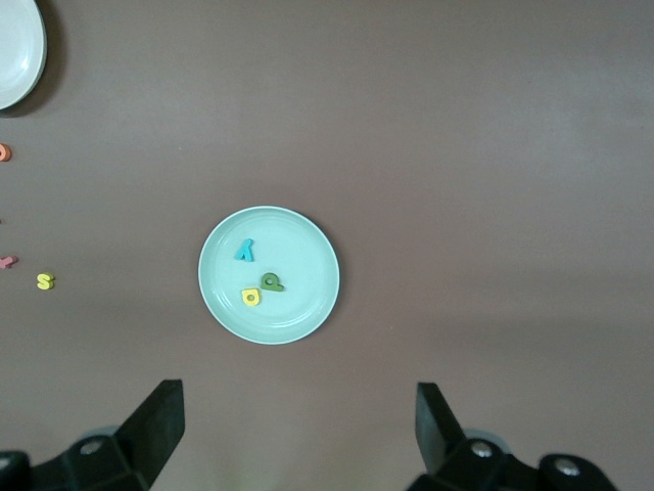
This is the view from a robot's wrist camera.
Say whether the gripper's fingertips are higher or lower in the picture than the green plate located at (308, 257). Lower
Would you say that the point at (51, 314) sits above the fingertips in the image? Yes
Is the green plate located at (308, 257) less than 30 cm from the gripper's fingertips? No
